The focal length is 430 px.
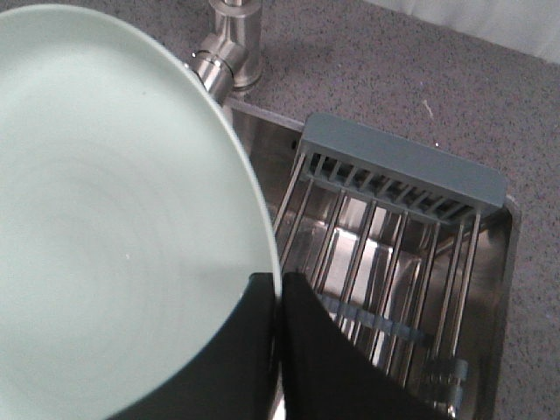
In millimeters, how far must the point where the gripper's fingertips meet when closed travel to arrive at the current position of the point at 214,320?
39

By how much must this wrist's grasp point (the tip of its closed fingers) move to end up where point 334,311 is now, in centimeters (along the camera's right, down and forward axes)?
(5.2, 7.7, 29.6)

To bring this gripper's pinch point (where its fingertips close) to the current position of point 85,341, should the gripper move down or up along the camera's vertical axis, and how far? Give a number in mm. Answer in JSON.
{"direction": "down", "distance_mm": 24}

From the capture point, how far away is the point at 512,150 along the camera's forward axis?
1.356ft

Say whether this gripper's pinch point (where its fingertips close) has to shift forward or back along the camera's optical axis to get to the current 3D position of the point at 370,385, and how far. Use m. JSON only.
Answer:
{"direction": "back", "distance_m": 0.052}

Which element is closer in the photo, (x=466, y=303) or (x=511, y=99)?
(x=466, y=303)

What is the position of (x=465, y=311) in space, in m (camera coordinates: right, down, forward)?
(0.160, 0.097, 0.380)

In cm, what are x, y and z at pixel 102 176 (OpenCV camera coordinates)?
(-6.6, -0.9, 16.4)

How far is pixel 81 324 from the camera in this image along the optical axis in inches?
6.60

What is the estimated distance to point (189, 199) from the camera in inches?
6.03

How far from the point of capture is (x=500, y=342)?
1.142 feet

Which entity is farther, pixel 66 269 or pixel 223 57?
pixel 223 57

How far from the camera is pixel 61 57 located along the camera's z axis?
161 millimetres

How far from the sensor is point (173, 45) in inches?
16.94

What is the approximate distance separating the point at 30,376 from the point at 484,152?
39.2cm

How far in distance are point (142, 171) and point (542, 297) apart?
348 mm

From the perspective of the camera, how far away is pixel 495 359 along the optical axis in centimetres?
34.4

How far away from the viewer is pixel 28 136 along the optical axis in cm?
17.2

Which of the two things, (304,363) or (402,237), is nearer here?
(304,363)

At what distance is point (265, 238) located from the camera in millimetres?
139

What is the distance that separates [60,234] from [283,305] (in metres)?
0.111

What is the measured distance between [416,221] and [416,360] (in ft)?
0.452

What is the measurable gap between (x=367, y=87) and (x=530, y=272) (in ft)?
0.724

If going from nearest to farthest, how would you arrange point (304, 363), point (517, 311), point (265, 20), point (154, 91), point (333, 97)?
1. point (304, 363)
2. point (154, 91)
3. point (517, 311)
4. point (333, 97)
5. point (265, 20)

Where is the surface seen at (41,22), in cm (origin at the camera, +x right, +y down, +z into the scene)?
(-8.0, -5.9, 14.7)

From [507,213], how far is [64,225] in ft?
1.194

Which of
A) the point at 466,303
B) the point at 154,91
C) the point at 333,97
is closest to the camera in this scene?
the point at 154,91
